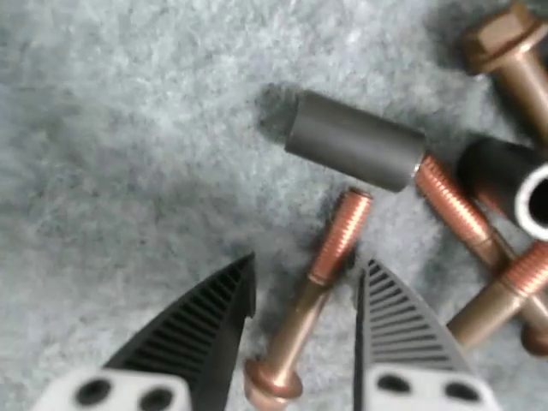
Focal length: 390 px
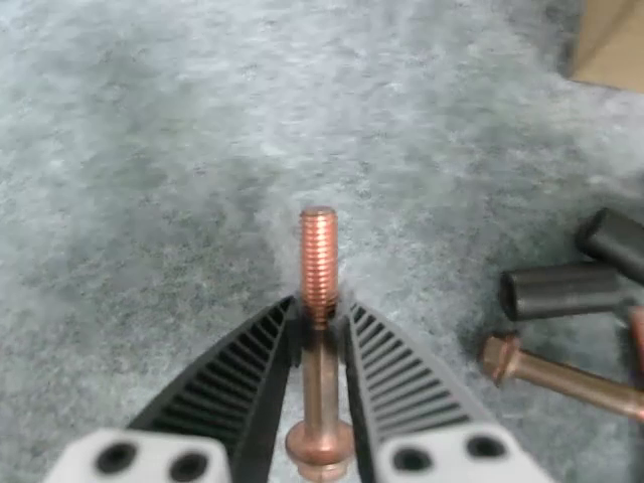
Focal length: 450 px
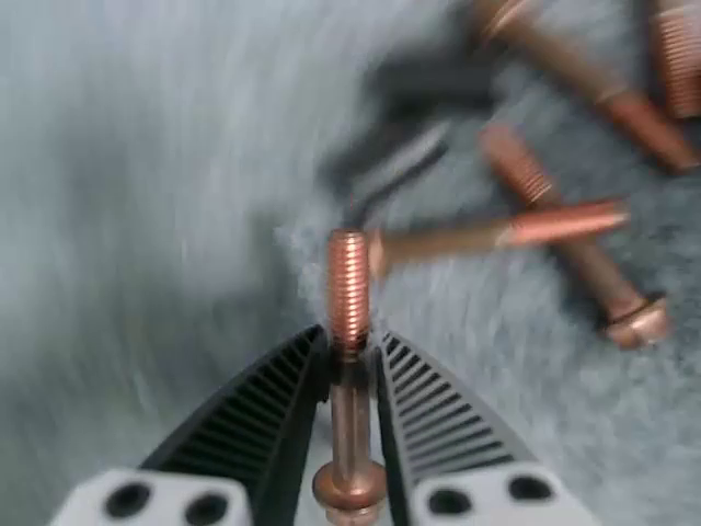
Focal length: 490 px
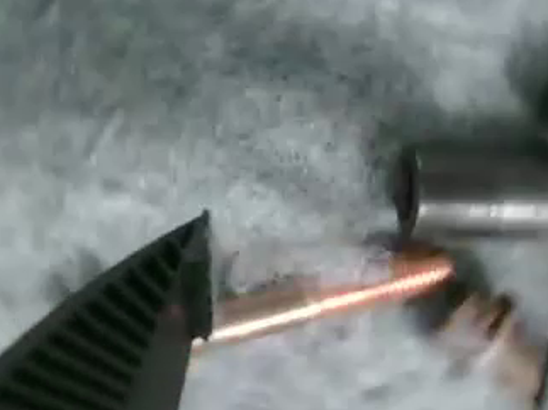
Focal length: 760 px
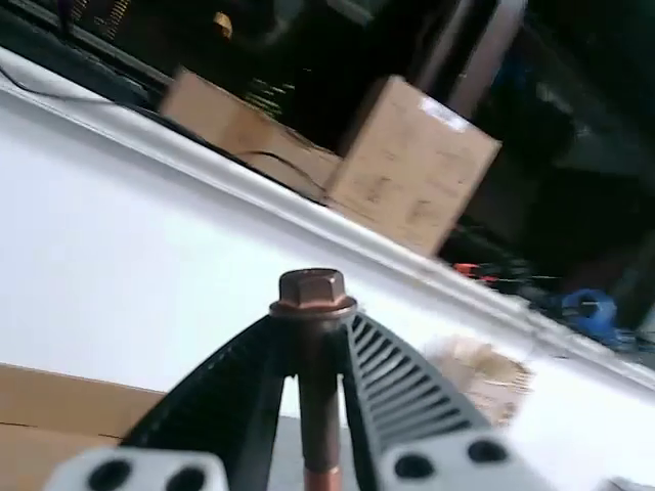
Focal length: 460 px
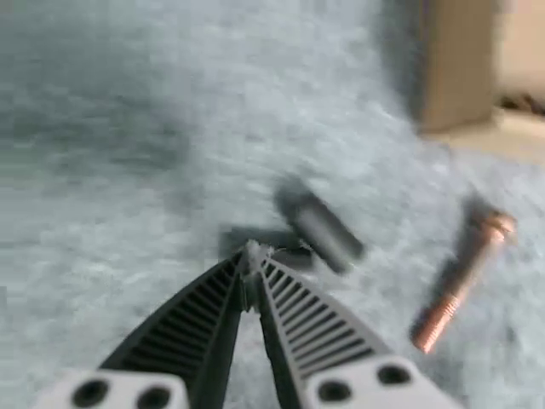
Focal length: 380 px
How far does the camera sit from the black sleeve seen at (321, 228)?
16.0 cm
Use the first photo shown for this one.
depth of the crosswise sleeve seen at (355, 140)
9.8 cm
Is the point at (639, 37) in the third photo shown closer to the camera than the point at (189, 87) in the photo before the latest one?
yes
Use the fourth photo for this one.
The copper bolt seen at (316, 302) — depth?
15.2 cm
